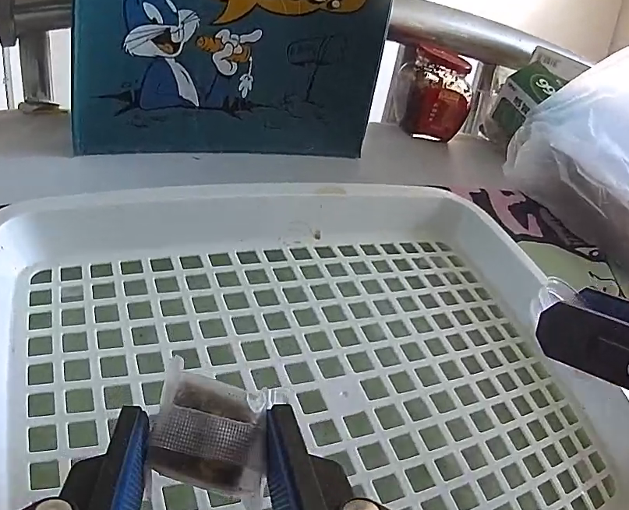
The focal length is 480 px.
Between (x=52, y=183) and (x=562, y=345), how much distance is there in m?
0.32

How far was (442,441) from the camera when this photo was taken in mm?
195

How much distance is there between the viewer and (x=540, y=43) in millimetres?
563

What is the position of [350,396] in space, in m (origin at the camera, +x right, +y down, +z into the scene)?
(0.017, 0.061, 0.203)

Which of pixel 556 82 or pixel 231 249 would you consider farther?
pixel 556 82

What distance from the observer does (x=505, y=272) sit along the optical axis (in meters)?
0.30

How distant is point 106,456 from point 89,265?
0.16 metres

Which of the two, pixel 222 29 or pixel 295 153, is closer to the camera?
pixel 222 29

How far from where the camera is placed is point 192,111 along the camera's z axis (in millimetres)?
368

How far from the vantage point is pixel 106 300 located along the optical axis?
0.21m

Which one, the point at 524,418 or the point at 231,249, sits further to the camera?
the point at 231,249

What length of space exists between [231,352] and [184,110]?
235 mm

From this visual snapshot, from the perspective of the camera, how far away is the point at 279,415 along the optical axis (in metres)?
0.11

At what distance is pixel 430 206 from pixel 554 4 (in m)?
2.10

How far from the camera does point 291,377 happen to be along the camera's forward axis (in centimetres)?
20.4

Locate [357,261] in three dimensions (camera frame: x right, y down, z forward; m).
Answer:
(0.025, 0.003, 0.283)

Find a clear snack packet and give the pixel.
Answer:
(210, 444)

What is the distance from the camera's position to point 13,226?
8.00 inches
